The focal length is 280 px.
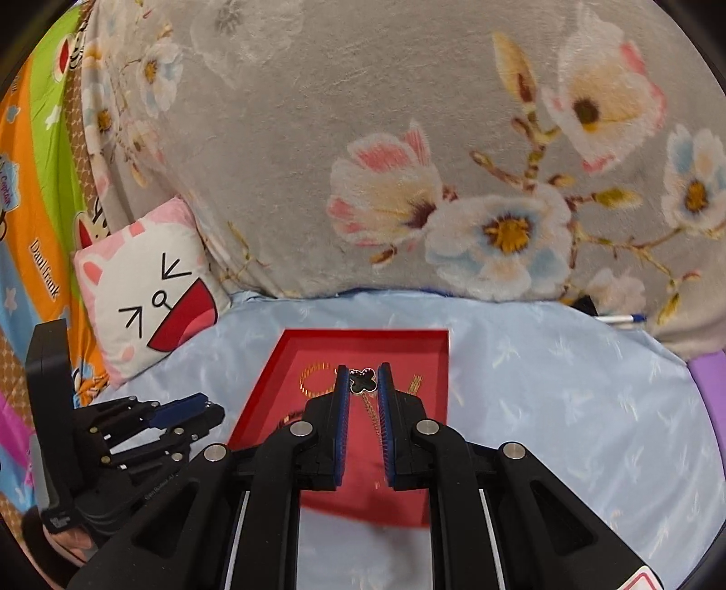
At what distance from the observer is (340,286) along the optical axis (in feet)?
1.755

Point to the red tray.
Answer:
(443,400)

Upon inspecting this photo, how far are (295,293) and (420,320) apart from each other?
28.6cm

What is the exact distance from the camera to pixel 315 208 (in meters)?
0.410

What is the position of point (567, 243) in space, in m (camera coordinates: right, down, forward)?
(0.274, -0.084, 0.301)

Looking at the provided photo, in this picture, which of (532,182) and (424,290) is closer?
(532,182)

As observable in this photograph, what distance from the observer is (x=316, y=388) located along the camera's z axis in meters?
0.378

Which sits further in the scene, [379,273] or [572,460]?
[379,273]

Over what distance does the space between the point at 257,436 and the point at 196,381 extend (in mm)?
197

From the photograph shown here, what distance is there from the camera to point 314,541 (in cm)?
21.3

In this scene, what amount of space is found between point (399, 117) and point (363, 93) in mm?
50

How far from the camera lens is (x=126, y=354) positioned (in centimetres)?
43.2

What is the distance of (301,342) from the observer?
42.8 cm

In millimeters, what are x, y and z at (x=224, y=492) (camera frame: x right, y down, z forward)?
(-34, 46, 51)

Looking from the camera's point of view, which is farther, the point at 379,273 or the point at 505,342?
the point at 379,273

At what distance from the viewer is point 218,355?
472 millimetres

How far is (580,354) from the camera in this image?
292 mm

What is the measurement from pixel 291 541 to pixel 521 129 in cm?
34.8
